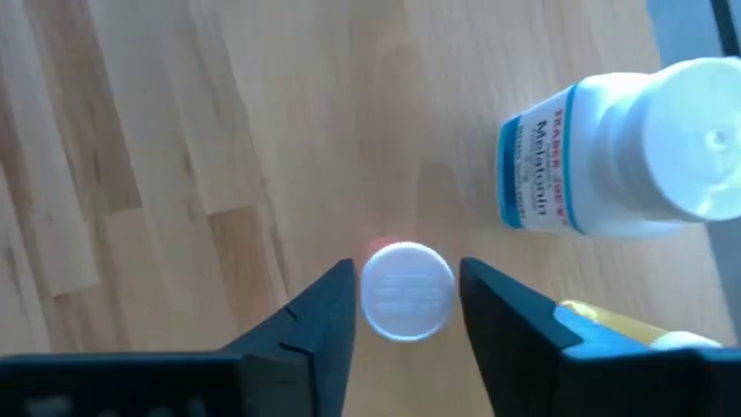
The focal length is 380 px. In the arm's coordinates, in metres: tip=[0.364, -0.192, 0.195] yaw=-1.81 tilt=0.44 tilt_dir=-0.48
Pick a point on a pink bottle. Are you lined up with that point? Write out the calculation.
Pink bottle: at (404, 289)
Where the gripper would land: (413, 274)
Gap right in the image ≈ -0.003 m
Gap up in the image ≈ -0.003 m
Image right, in the arm's axes = (cos(yaw), sin(yaw)) = (cos(-1.81), sin(-1.81)) = (-0.237, -0.972)
Image up, in the arm's axes = (-sin(yaw), cos(yaw)) = (0.972, -0.237)
Move = gap right × image right + gap up × image up = -0.003 × (-0.237, -0.972) + (-0.003) × (0.972, -0.237) = (-0.002, 0.004) m
Goal = tip + move = (0.364, -0.192) + (-0.002, 0.004) = (0.362, -0.188) m
Length of the move = √((-0.002)² + 0.004²) = 0.004 m
Lined up (within 0.02 m)? 0.004 < 0.02, so yes
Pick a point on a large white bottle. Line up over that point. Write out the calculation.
Large white bottle: at (626, 151)
Where the gripper would land: (413, 274)
Gap right in the image ≈ 0.048 m
Gap up in the image ≈ 0.032 m
Image right, in the arm's axes = (cos(yaw), sin(yaw)) = (cos(-1.81), sin(-1.81)) = (-0.237, -0.972)
Image up, in the arm's axes = (-sin(yaw), cos(yaw)) = (0.972, -0.237)
Move = gap right × image right + gap up × image up = 0.048 × (-0.237, -0.972) + 0.032 × (0.972, -0.237) = (0.020, -0.054) m
Goal = tip + move = (0.364, -0.192) + (0.020, -0.054) = (0.384, -0.246) m
Length of the move = √(0.020² + (-0.054)²) = 0.058 m
Lined up already (within 0.02 m)? 0.058 ≥ 0.02, so no
